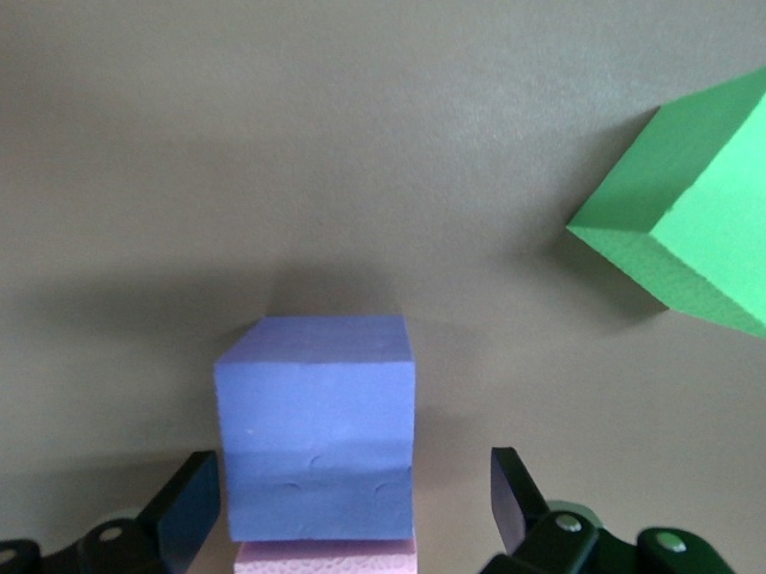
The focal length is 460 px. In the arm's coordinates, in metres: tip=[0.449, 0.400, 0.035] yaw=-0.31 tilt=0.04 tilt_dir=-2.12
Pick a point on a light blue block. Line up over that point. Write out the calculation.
Light blue block: pixel (315, 389)
Spot straight below the gripper: (355, 457)
Error right in the picture ≈ -0.008 m
Error up in the picture ≈ 0.036 m
Picture right, in the arm's axes = (cos(yaw), sin(yaw)) = (cos(-0.31), sin(-0.31)) = (0.952, -0.305)
Picture up, in the arm's axes = (-sin(yaw), cos(yaw)) = (0.305, 0.952)
Move = error right * picture right + error up * picture up = -0.008 * (0.952, -0.305) + 0.036 * (0.305, 0.952) = (0.003, 0.037) m
New position = tip + move = (0.449, 0.400) + (0.003, 0.037) = (0.452, 0.437) m
Distance to move = sqrt(0.003^2 + 0.037^2) = 0.037 m
Lined up to begin with (within 0.02 m)? 0.037 >= 0.02, so no
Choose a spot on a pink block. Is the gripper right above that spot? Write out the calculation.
Pink block: pixel (296, 556)
Spot straight below the gripper: (355, 457)
Error right in the picture ≈ -0.018 m
Error up in the picture ≈ -0.019 m
Picture right, in the arm's axes = (cos(yaw), sin(yaw)) = (cos(-0.31), sin(-0.31)) = (0.952, -0.305)
Picture up, in the arm's axes = (-sin(yaw), cos(yaw)) = (0.305, 0.952)
Move = error right * picture right + error up * picture up = -0.018 * (0.952, -0.305) + (-0.019) * (0.305, 0.952) = (-0.023, -0.013) m
New position = tip + move = (0.449, 0.400) + (-0.023, -0.013) = (0.426, 0.387) m
Distance to move = sqrt((-0.023)^2 + (-0.013)^2) = 0.026 m
Lined up (within 0.02 m)? 0.026 >= 0.02, so no
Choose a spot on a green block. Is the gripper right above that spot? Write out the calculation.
Green block: pixel (676, 215)
Spot straight below the gripper: (355, 457)
Error right in the picture ≈ 0.096 m
Error up in the picture ≈ 0.083 m
Picture right, in the arm's axes = (cos(yaw), sin(yaw)) = (cos(-0.31), sin(-0.31)) = (0.952, -0.305)
Picture up, in the arm's axes = (-sin(yaw), cos(yaw)) = (0.305, 0.952)
Move = error right * picture right + error up * picture up = 0.096 * (0.952, -0.305) + 0.083 * (0.305, 0.952) = (0.117, 0.050) m
New position = tip + move = (0.449, 0.400) + (0.117, 0.050) = (0.566, 0.450) m
Distance to move = sqrt(0.117^2 + 0.050^2) = 0.127 m
Lined up (within 0.02 m)? 0.127 >= 0.02, so no
